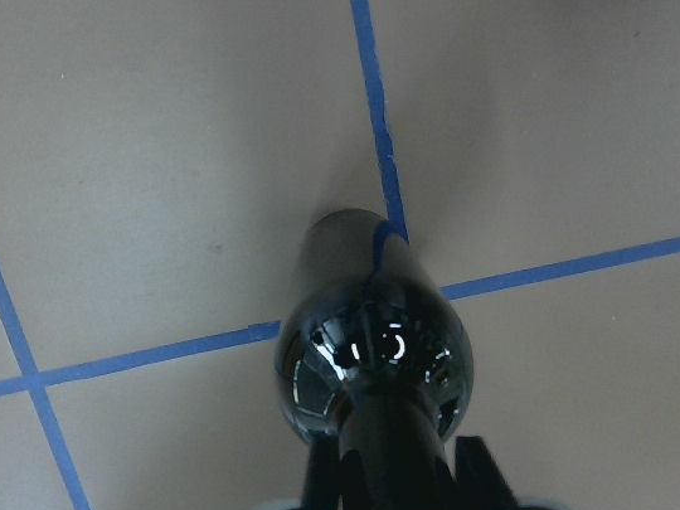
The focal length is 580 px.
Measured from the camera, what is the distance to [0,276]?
1.144ft

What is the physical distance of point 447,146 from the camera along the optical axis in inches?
13.29

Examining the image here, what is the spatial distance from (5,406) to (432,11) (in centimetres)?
35.1

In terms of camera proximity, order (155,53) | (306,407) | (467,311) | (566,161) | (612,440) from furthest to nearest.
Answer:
(612,440) → (467,311) → (566,161) → (155,53) → (306,407)

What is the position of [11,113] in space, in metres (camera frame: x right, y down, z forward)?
(-0.180, -0.078, 0.325)

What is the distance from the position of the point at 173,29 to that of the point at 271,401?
0.229 metres

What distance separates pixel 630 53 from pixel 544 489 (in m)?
0.289

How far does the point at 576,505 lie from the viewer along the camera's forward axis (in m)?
0.406

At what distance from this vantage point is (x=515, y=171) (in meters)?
0.343

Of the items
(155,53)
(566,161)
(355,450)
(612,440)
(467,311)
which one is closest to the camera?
(355,450)

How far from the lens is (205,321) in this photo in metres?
0.361

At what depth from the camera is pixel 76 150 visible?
33.1 centimetres

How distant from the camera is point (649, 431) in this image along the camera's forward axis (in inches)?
15.45

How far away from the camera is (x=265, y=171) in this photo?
33.8 centimetres

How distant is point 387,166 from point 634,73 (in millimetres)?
151

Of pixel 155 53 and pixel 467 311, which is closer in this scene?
pixel 155 53

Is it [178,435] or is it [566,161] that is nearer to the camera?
[566,161]

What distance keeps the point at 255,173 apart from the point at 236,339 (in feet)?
0.343

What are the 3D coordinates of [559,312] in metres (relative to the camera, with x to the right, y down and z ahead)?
(0.140, 0.037, 0.367)

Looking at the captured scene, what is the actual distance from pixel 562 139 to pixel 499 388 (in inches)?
6.43

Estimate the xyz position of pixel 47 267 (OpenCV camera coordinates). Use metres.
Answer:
(-0.173, 0.007, 0.348)

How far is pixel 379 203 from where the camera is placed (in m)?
0.345
